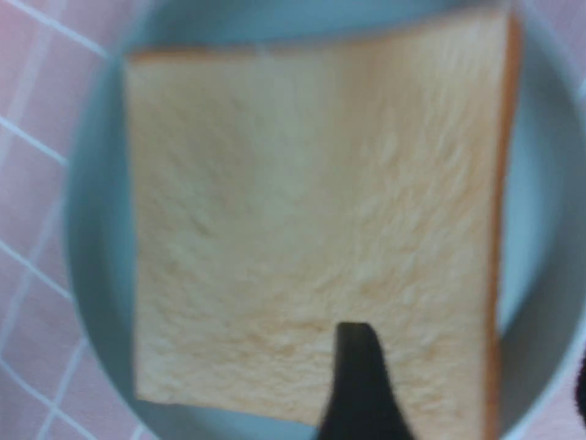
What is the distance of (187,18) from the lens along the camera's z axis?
0.792ft

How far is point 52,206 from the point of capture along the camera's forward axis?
0.282 m

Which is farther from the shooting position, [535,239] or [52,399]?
[52,399]

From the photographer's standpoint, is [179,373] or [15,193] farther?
[15,193]

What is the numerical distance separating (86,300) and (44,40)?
14.6 cm

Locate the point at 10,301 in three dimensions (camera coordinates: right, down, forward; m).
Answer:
(-0.147, 0.043, 0.282)

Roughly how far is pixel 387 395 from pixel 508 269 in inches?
5.79

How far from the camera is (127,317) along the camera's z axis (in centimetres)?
25.0

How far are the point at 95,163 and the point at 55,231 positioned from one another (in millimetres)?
58

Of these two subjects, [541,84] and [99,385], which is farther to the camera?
[99,385]

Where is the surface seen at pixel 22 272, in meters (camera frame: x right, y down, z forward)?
(-0.141, 0.027, 0.283)

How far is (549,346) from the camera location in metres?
0.204

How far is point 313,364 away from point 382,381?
0.118m

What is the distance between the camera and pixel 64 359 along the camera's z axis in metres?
0.271

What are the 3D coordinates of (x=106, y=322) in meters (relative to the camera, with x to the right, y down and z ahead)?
(-0.084, 0.046, 0.244)

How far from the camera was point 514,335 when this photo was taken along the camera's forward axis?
21.7 cm

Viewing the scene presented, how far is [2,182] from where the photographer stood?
292 millimetres

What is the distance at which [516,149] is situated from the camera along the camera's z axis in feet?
0.719

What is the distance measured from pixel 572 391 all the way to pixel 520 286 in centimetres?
10.4

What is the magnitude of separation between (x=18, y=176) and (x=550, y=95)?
0.836ft

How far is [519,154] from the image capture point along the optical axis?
0.218 m
